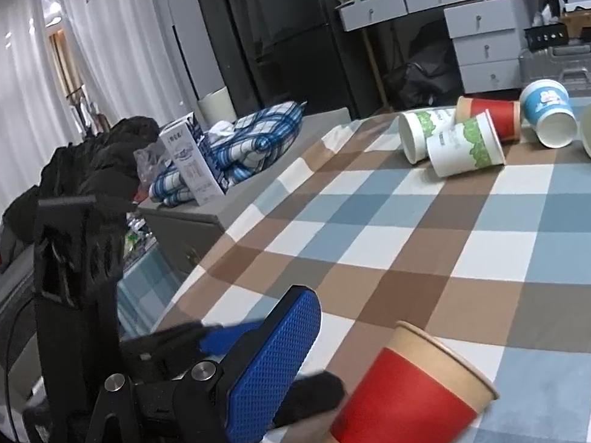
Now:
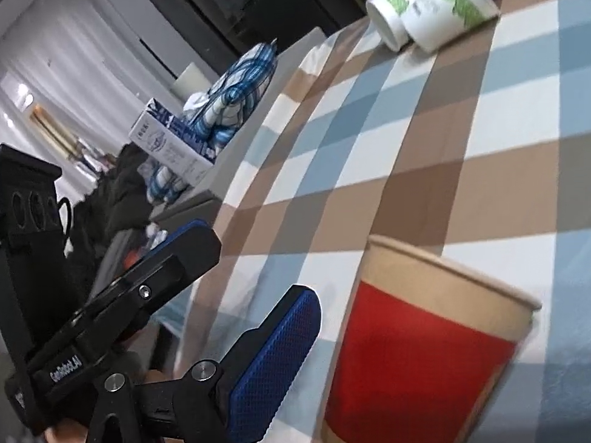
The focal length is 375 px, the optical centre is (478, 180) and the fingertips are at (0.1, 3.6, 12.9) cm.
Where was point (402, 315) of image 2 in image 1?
[413, 375]
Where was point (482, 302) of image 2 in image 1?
[465, 380]
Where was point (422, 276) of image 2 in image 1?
[425, 349]
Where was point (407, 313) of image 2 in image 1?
[416, 375]
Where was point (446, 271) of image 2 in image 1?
[444, 353]
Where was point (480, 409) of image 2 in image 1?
out of view
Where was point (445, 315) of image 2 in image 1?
[441, 383]
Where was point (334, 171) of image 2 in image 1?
[339, 249]
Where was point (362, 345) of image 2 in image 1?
[379, 387]
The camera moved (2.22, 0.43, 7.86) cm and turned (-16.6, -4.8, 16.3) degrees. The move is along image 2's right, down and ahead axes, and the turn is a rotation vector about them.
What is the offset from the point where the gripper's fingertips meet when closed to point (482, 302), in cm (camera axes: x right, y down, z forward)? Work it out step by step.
Same point in image 1: (465, 380)
Lens distortion: too large to triangulate
Estimated depth ~ 11.6 cm
Right of the camera = (x - centre x) * depth / focal length = (482 - 478) * 11.6 / 375 = 0.1 cm
Down from the camera = (y - centre y) * depth / focal length = (302 - 180) * 11.6 / 375 = 3.8 cm
From the fingertips = (right, down, depth) - fingertips = (0.1, 3.8, 11.6) - (0.1, 3.6, 12.9) = (0.0, 0.2, -1.3) cm
Would the fingertips close on that exact spot? yes
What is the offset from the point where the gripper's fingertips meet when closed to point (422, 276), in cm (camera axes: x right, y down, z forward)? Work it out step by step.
Same point in image 1: (425, 349)
Lens distortion: large, but it has little effect on this depth
With the camera's turn undone = (425, 349) rotated by (16.6, 4.8, -16.3) degrees = (490, 234)
Disparity in x = 490 - 422 = 68 px
Pixels from centre = 490 - 478 = 12 px
Depth = (focal length * move right - pixels from centre * move ahead) / disparity = (375 * 2.22 - 12 * 7.86) / 68 = (832.5 - 94.32) / 68 = 738.18 / 68 = 10.9 cm
Right of the camera = (x - centre x) * depth / focal length = (422 - 478) * 10.9 / 375 = -1.6 cm
Down from the camera = (y - centre y) * depth / focal length = (276 - 180) * 10.9 / 375 = 2.8 cm
From the fingertips = (right, down, depth) - fingertips = (-1.6, 2.8, 10.9) - (0.1, 3.6, 12.9) = (-1.7, -0.8, -2.0) cm
Would the fingertips close on that exact spot? maybe
